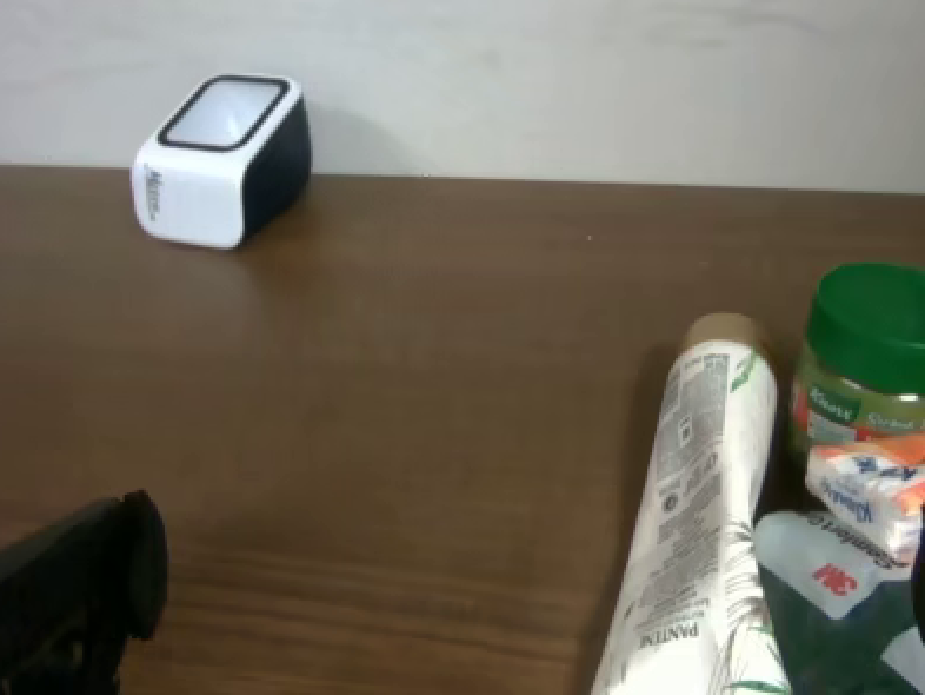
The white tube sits 145 mm from the gripper's fingertips.
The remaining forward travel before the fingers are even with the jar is 188 mm.
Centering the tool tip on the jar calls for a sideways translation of 146 mm right.
